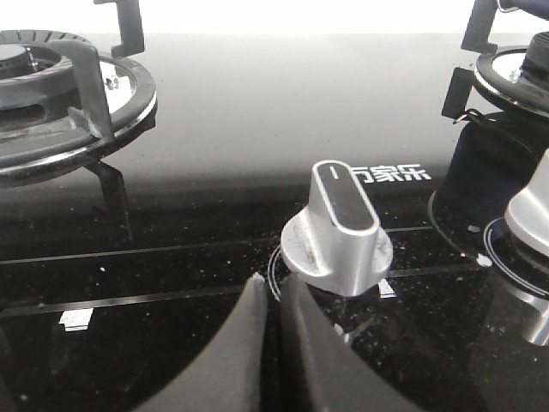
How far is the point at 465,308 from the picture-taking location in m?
0.165

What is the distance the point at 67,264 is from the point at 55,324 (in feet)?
0.104

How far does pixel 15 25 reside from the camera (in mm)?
495

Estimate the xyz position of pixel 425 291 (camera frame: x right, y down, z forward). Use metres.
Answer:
(0.061, 0.041, 0.172)

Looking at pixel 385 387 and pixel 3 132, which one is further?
pixel 3 132

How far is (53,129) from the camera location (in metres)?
0.261

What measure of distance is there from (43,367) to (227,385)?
10.8 cm

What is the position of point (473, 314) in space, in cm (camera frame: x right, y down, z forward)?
(7.6, 4.8, 16.3)

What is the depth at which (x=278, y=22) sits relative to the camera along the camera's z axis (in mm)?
557

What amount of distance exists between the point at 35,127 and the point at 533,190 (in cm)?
27.1

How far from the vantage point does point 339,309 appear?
162 mm

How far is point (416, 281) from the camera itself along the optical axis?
17.6 centimetres

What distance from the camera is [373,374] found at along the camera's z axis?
2.51 inches

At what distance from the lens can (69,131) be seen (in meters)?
0.252

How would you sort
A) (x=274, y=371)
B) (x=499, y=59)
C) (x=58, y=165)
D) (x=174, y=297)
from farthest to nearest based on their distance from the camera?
(x=499, y=59) > (x=58, y=165) > (x=174, y=297) > (x=274, y=371)

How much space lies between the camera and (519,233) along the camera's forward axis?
0.183 m

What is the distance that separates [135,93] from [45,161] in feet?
0.311

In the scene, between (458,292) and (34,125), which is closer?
(458,292)

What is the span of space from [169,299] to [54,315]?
4.1 cm

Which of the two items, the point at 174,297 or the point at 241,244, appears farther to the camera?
the point at 241,244

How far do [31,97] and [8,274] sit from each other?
13.5cm

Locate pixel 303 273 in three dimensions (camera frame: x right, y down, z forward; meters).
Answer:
(0.010, 0.030, 0.151)

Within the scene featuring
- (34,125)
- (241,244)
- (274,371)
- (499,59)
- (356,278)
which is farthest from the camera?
(499,59)
